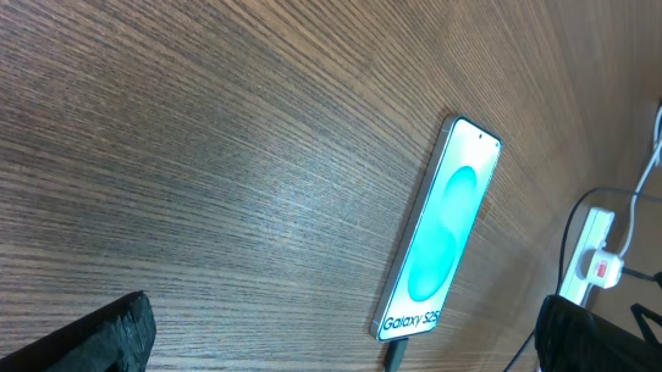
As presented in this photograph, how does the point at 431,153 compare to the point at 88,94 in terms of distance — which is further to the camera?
the point at 431,153

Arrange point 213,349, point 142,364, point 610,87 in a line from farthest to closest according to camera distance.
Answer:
point 610,87 → point 213,349 → point 142,364

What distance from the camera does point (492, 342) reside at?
1.394 ft

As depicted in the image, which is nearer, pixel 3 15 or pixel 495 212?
pixel 3 15

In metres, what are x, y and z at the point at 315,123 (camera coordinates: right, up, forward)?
(-0.006, 0.026, 0.167)

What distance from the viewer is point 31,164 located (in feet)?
0.351

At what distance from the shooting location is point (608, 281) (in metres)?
0.533

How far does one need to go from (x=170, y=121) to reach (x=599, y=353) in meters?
0.126

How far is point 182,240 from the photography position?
143 mm

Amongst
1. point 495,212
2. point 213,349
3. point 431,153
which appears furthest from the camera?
point 495,212

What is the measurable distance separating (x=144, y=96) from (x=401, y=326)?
20.4 cm

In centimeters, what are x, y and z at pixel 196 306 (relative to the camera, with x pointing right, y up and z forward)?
(-5.1, -4.6, 15.5)

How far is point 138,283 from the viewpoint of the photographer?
137 millimetres

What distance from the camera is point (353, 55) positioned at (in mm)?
169

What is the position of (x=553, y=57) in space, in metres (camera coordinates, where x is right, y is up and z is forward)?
(0.183, 0.105, 0.310)

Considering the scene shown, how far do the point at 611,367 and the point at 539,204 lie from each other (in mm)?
362

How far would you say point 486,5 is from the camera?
224 mm

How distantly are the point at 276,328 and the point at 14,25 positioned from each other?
149mm

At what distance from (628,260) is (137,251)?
104.3 centimetres

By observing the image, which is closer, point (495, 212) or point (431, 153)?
point (431, 153)

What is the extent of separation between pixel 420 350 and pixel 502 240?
125mm

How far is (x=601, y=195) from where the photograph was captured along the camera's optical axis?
1.890 ft

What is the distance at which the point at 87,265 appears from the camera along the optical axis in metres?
0.124
